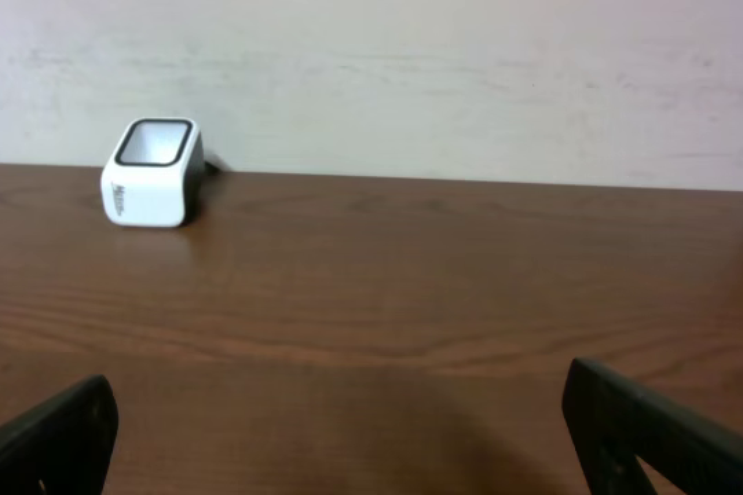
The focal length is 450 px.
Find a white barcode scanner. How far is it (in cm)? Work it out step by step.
Pixel: (154, 171)
Opposite edges: (102, 172), (202, 172)
Span in pixels = 202 - 102 = 100 px
True span ≈ 10.7 cm
Distance from the camera = focal length × true span / span in pixels = 450 × 10.7 / 100 = 48.1 cm
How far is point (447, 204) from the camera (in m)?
0.54
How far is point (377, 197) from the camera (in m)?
0.56
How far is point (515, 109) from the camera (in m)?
0.56
